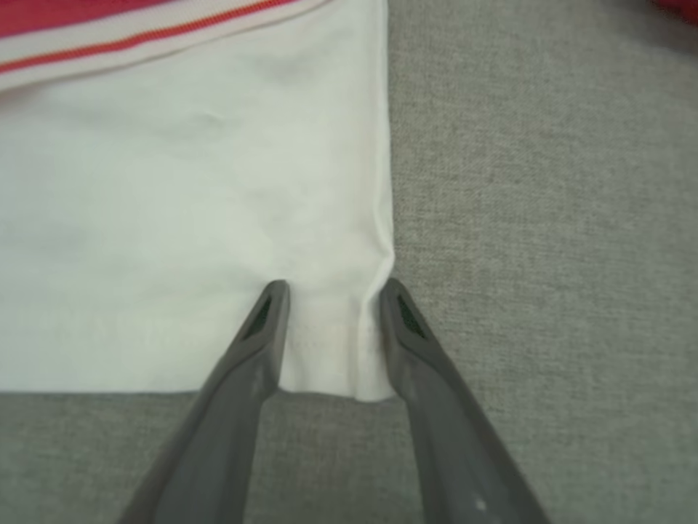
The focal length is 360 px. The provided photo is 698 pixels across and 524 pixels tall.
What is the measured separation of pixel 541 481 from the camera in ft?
0.295

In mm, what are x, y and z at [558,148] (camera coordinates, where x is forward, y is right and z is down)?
(117, 65, -36)

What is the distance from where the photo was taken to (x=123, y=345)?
8.9 centimetres

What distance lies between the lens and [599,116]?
12.3 cm

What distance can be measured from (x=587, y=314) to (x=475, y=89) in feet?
0.249

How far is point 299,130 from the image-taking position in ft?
0.353

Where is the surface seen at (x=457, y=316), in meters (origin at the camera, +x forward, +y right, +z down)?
(0.097, 0.028, 0.014)

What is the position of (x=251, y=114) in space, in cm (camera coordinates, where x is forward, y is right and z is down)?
(10.7, -2.9, -4.5)

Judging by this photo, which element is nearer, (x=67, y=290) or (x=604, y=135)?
(x=67, y=290)

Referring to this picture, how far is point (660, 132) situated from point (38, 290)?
0.199m

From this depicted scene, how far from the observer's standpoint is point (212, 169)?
102 millimetres

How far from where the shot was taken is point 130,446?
0.081 m

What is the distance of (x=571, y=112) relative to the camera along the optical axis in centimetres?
12.2

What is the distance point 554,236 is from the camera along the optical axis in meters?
0.108

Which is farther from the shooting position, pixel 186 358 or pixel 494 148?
pixel 494 148

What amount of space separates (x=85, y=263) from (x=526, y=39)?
16.1 centimetres

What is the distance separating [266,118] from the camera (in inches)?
4.21

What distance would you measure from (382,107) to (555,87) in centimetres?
6.1

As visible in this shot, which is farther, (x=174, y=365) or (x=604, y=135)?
(x=604, y=135)

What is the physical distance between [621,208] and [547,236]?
0.028m

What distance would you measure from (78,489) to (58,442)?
0.040ft
